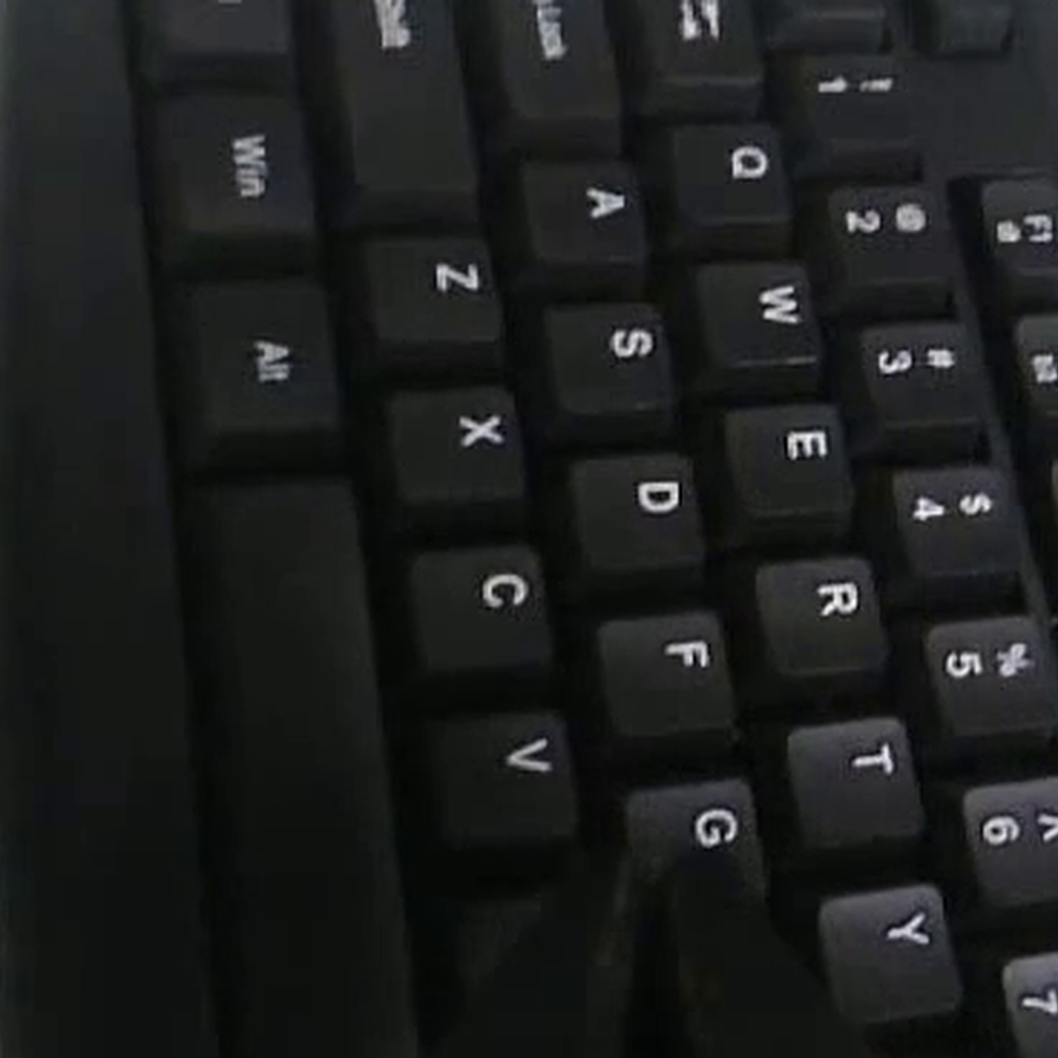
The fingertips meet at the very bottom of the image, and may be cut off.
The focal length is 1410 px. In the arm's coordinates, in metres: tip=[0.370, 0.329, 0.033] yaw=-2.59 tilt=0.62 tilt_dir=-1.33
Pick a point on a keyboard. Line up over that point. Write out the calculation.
Keyboard: at (564, 429)
Where the gripper would land: (587, 1018)
Gap right in the image ~ -0.003 m
Gap up in the image ~ 0.064 m
Image right, in the arm's axes = (cos(yaw), sin(yaw)) = (cos(-2.59), sin(-2.59)) = (-0.852, -0.524)
Image up, in the arm's axes = (-sin(yaw), cos(yaw)) = (0.524, -0.852)
Move = gap right * image right + gap up * image up = -0.003 * (-0.852, -0.524) + 0.064 * (0.524, -0.852) = (0.036, -0.053) m
Target = tip + move = (0.370, 0.329) + (0.036, -0.053) = (0.406, 0.276) m
Distance to move = sqrt(0.036**2 + (-0.053)**2) = 0.064 m
Lined up before the move (within 0.02 m)? 0.064 >= 0.02, so no
